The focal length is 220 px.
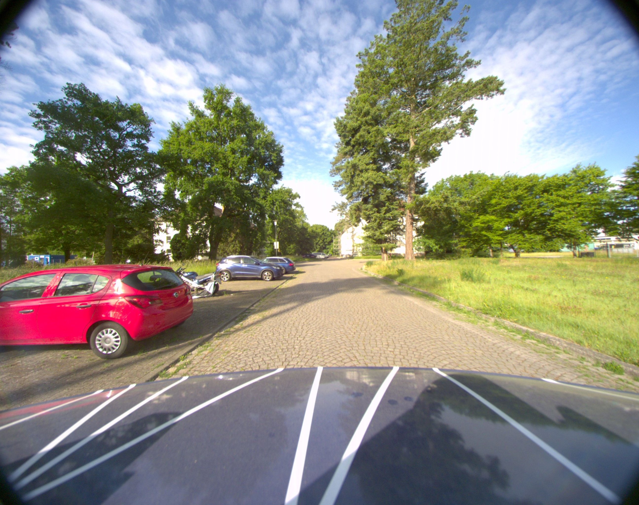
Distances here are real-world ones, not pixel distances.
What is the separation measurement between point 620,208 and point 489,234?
10427 mm

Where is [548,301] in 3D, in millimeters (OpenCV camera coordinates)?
(6391, 1312, 6309)

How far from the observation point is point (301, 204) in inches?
2774

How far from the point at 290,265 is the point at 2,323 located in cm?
1509

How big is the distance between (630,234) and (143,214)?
45.0 metres

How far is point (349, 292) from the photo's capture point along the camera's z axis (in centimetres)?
928

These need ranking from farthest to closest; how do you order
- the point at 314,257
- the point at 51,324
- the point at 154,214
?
the point at 314,257 > the point at 154,214 > the point at 51,324

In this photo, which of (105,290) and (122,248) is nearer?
(105,290)

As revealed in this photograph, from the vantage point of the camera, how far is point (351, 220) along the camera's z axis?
27916mm

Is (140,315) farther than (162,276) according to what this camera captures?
No

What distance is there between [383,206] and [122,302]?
25.3 m

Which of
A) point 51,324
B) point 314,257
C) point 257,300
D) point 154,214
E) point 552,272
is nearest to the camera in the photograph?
point 51,324

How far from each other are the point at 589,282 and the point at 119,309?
14656 millimetres

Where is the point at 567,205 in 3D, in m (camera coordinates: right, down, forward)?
(25.51, -5.07, 23.19)

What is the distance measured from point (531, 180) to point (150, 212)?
43639 millimetres

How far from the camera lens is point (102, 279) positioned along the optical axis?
3785 millimetres

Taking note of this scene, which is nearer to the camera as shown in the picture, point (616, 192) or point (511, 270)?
point (511, 270)

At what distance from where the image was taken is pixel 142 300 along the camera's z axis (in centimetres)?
377

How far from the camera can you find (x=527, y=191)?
25.6 meters

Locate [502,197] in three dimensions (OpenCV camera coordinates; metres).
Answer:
(22.76, -7.20, 28.08)

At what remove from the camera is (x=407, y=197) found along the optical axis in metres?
27.9

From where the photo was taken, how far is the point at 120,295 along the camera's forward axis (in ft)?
12.0

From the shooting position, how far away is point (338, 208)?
30.2m
